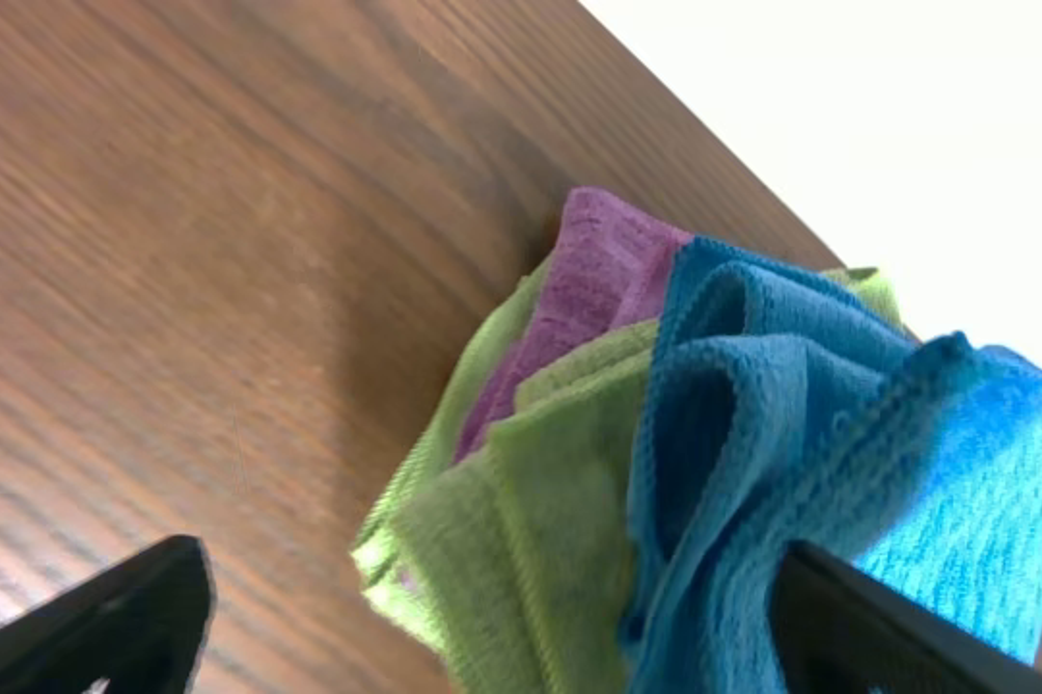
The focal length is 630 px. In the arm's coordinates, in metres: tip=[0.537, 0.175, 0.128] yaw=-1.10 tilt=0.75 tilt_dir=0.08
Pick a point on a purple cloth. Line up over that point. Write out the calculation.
Purple cloth: pixel (604, 286)
Going straight down, the gripper lands at: (400, 541)
Offset right in the picture ≈ 0.078 m
Offset up in the picture ≈ 0.082 m
Picture right, in the arm's axes = (cos(yaw), sin(yaw)) = (cos(-1.10), sin(-1.10)) = (0.454, -0.891)
Picture up, in the arm's axes = (-sin(yaw), cos(yaw)) = (0.891, 0.454)
Move = offset right × picture right + offset up × picture up = 0.078 × (0.454, -0.891) + 0.082 × (0.891, 0.454) = (0.108, -0.032) m
Target = tip + move = (0.537, 0.175) + (0.108, -0.032) = (0.645, 0.143) m
Distance to move = √(0.108² + (-0.032)²) = 0.113 m
Lined up to begin with (within 0.02 m)? 0.113 ≥ 0.02, so no
